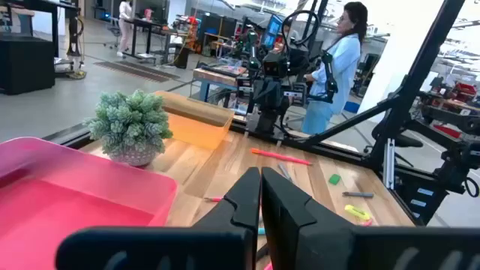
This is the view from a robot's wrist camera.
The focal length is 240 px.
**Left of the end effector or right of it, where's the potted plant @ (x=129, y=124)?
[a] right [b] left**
b

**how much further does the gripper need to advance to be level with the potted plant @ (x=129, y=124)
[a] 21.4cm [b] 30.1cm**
b

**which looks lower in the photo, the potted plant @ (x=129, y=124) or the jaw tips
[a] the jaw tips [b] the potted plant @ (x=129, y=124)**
a

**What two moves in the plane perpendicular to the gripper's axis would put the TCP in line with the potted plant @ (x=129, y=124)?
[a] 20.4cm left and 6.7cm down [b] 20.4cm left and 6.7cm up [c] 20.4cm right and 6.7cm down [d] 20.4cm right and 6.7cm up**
a

